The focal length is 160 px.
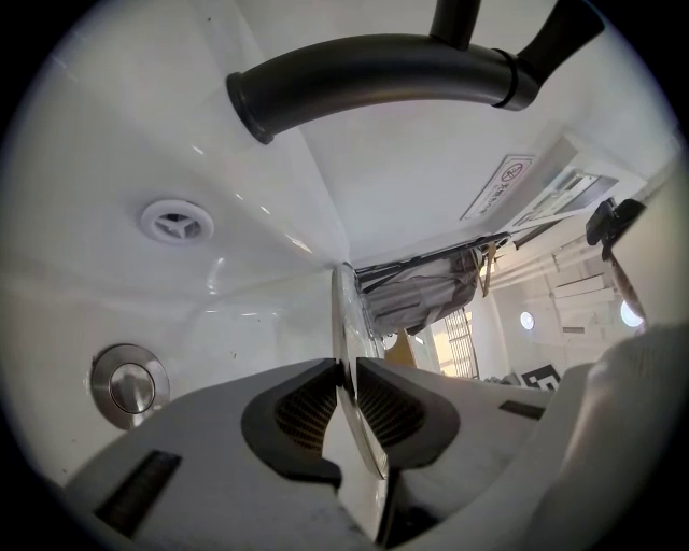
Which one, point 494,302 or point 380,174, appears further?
point 494,302

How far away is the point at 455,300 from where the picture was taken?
76.8 centimetres

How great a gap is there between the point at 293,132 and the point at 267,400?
0.617ft

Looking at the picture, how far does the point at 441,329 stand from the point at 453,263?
4.214 m

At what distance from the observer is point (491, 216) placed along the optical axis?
0.443 meters

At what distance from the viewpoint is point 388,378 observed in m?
0.075

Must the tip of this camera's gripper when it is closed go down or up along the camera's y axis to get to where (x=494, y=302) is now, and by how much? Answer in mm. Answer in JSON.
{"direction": "down", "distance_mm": 725}

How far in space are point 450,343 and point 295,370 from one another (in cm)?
517.7

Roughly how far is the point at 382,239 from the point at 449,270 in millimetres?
549

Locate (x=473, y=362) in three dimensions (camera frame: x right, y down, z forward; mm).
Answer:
(3630, 2435, 3622)

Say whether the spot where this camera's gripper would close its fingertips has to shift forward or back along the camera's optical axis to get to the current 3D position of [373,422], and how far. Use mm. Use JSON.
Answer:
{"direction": "back", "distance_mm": 28}

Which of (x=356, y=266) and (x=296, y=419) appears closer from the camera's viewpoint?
(x=296, y=419)

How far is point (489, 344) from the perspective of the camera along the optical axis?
3.637m

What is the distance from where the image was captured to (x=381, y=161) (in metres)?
0.193

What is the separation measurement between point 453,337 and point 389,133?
5.159m

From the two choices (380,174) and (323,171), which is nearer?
(323,171)

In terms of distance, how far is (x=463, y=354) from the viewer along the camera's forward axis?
375.3 centimetres

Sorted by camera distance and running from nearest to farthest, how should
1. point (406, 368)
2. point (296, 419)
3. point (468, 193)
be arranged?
point (296, 419), point (406, 368), point (468, 193)

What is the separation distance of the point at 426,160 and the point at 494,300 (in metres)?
5.720

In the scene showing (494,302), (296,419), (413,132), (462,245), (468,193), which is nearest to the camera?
(296,419)

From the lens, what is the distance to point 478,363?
3600mm

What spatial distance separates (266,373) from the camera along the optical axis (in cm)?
7.5

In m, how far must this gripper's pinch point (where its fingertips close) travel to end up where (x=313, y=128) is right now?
0.206

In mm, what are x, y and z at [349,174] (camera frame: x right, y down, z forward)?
(5, -141, 202)

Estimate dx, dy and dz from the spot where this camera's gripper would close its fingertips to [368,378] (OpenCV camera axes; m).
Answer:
(0.006, 0.008, -0.022)

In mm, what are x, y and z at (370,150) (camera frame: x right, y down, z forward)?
(31, -158, 171)

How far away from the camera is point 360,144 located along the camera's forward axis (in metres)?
0.160
